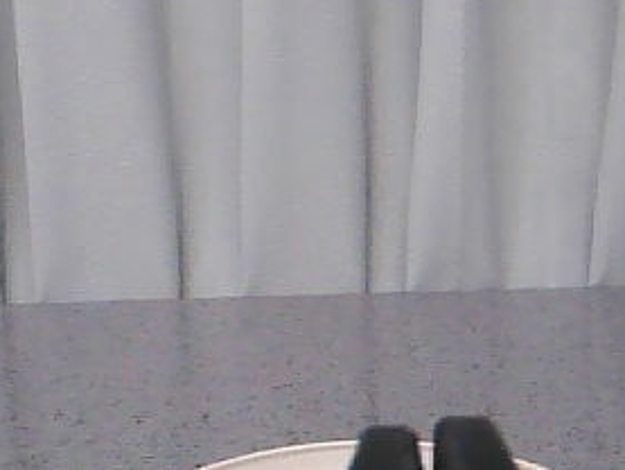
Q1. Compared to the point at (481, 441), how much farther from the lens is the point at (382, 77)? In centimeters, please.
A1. Roughly 65.8 cm.

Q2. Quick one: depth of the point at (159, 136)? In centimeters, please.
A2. Roughly 77.0 cm.

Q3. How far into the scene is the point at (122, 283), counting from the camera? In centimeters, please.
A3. Roughly 78.8 cm.

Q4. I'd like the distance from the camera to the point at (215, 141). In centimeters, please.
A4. Roughly 77.4 cm.

